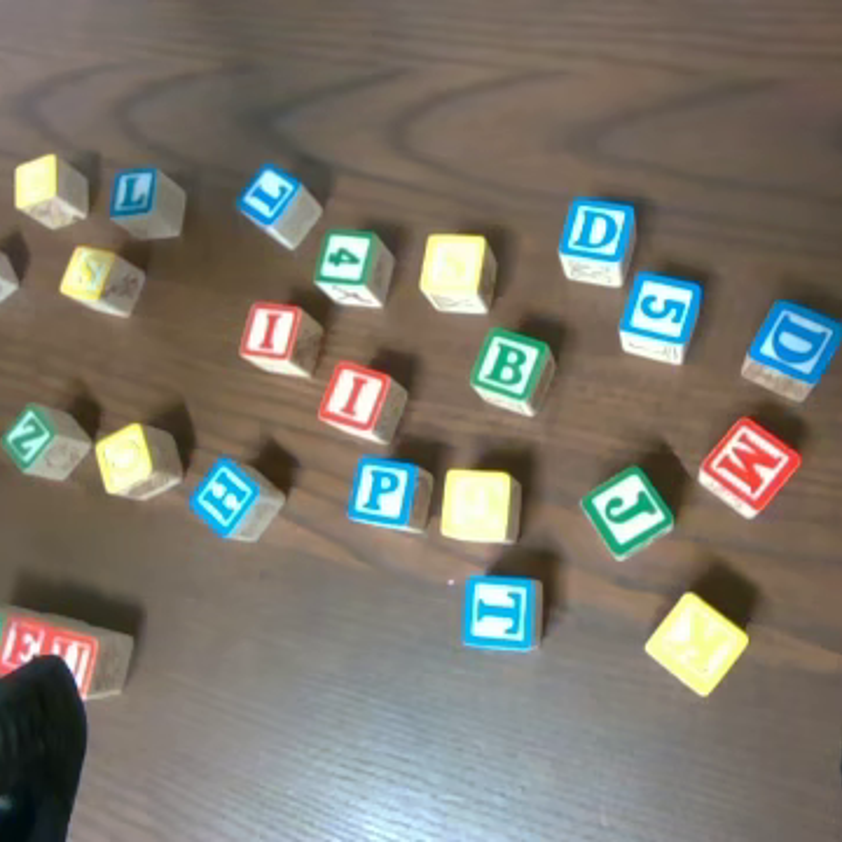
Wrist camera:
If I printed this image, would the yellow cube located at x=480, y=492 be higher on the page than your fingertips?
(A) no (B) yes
B
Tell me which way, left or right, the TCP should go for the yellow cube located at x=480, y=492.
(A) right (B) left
A
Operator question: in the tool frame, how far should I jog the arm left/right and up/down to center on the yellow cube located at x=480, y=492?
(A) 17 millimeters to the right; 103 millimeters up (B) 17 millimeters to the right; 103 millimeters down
B
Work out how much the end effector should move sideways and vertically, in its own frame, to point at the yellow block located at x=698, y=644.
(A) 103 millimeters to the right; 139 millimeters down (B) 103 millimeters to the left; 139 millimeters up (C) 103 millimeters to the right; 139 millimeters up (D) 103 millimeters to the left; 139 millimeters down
A
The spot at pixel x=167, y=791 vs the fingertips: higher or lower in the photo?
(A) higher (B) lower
B
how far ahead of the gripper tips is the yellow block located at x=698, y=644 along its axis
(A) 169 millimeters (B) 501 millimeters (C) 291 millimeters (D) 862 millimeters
A
